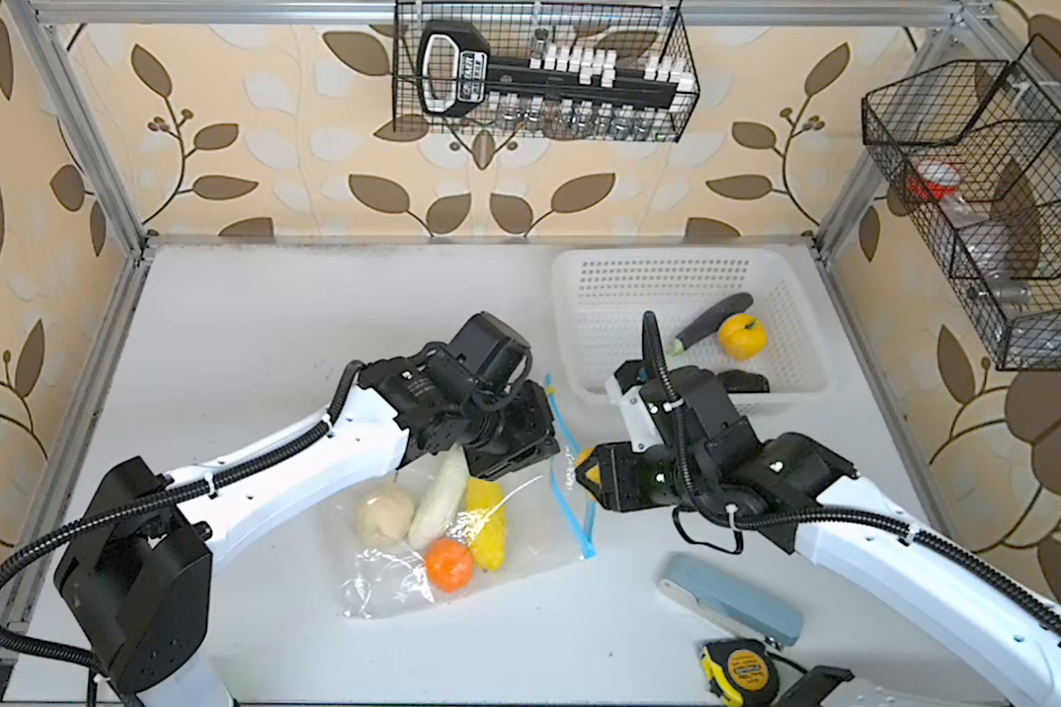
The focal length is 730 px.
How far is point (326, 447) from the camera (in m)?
0.525
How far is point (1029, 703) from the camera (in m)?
0.435
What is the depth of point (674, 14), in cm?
91.9
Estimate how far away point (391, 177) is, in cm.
117.6
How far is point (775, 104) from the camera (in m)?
1.059
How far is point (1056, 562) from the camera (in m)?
0.813
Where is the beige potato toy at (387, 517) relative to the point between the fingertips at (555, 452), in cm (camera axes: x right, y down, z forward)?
-18.9, 9.2, 7.3
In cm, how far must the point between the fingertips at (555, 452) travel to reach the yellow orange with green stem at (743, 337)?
39.9
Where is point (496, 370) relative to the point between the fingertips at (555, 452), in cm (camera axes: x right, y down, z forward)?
-7.8, -10.2, -15.4
